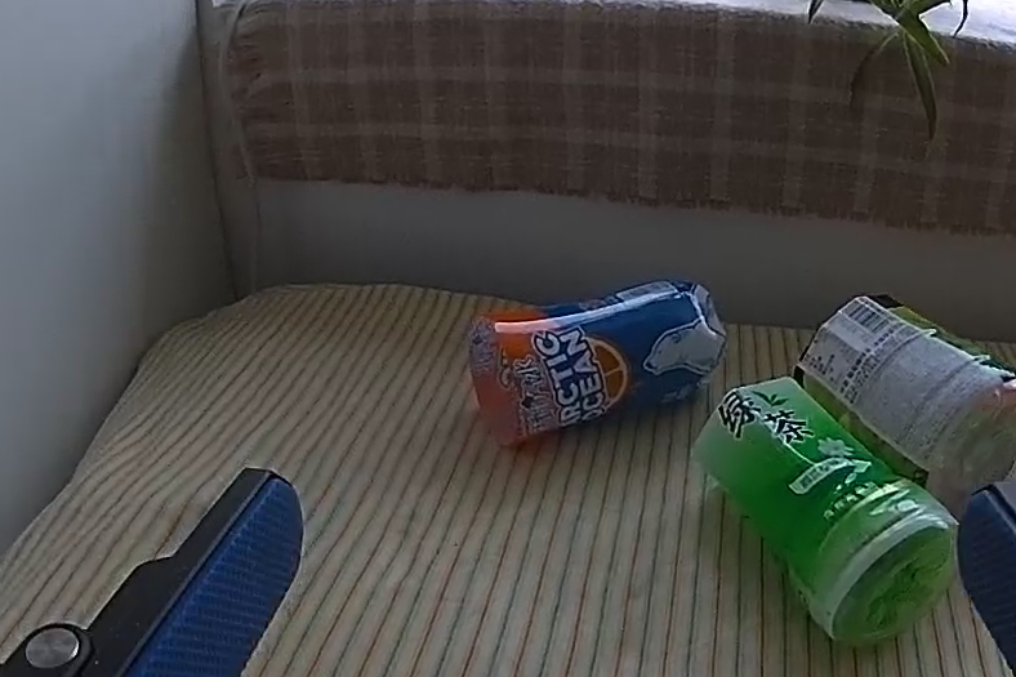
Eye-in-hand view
**Quick check: how far is the green bottle at (x=828, y=520) from the orange-blue bottle at (x=589, y=359)? No need to be exact.**
Approx. 6 inches

**The length of the orange-blue bottle at (x=589, y=359) is what? No need to be exact.**
Approx. 5 inches

**Tell me the width of the orange-blue bottle at (x=589, y=359) in the real world. No need to be exact.**
Approx. 2 inches

**Which has more distance from the camera: the orange-blue bottle at (x=589, y=359) or the green bottle at (x=828, y=520)?**
The orange-blue bottle

